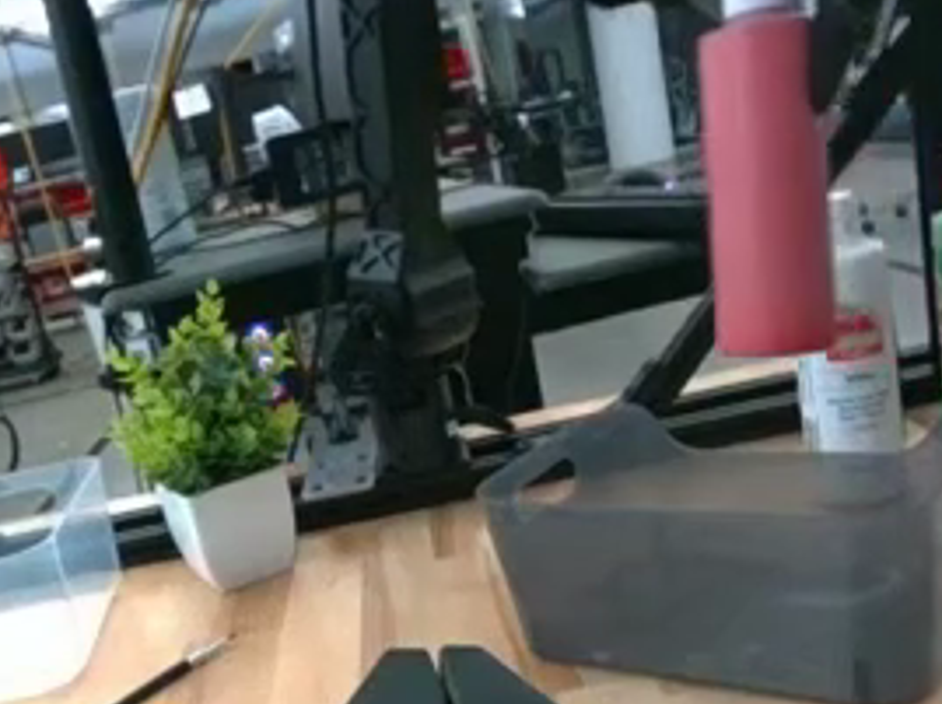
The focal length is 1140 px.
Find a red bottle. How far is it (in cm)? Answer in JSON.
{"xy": [768, 278], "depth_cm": 46.9}
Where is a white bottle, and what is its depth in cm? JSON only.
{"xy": [870, 408], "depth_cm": 58.4}
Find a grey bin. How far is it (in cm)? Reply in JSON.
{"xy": [779, 572], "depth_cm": 43.8}
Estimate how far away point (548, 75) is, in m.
4.007
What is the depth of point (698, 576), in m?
0.462
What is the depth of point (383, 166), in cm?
68.9
